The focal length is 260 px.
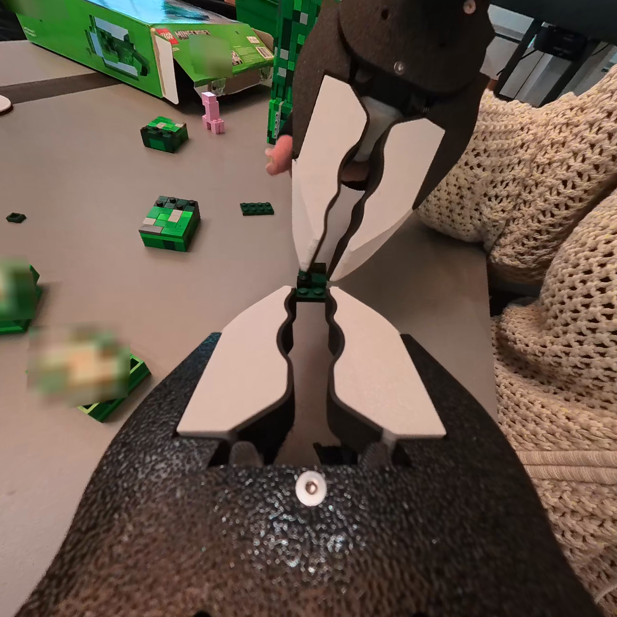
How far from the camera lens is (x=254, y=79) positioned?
43.6 cm

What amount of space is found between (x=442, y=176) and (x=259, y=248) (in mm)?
154

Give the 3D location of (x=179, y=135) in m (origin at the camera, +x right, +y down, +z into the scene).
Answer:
(-0.153, -0.206, 0.309)

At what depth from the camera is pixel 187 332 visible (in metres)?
0.173

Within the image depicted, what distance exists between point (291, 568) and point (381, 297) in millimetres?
206

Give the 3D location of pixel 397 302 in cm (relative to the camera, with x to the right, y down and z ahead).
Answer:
(7.8, -0.6, 22.9)

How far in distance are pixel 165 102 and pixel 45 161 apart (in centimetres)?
21.2

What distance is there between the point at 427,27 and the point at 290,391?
17.2 centimetres

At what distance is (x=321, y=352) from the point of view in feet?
0.604

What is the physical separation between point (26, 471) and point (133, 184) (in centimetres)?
24.2

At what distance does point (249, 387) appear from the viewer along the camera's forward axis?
74mm

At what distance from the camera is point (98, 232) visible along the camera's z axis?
0.209 m

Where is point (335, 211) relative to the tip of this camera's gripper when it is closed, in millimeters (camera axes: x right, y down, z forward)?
(31, -102, 153)

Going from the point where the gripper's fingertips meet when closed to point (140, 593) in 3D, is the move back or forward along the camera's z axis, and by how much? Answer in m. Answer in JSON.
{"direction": "back", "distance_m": 0.106}

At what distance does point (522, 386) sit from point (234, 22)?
2.137 feet

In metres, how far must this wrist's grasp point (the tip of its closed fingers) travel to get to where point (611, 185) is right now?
0.249

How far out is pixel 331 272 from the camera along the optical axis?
140 mm

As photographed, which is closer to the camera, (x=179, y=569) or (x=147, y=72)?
(x=179, y=569)

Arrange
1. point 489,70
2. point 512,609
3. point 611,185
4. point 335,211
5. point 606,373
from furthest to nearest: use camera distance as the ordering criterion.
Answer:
point 489,70
point 335,211
point 611,185
point 606,373
point 512,609

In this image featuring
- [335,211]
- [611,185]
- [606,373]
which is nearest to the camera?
[606,373]

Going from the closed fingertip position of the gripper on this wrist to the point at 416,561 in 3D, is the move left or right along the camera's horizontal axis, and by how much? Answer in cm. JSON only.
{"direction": "right", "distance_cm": 1.7}

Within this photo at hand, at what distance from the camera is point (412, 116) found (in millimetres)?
128

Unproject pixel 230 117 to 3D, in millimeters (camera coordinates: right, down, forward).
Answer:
(-118, -289, 391)

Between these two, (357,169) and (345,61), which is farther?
(357,169)

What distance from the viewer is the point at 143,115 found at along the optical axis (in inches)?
13.38

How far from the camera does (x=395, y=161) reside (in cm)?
12.9

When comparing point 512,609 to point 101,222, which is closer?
point 512,609
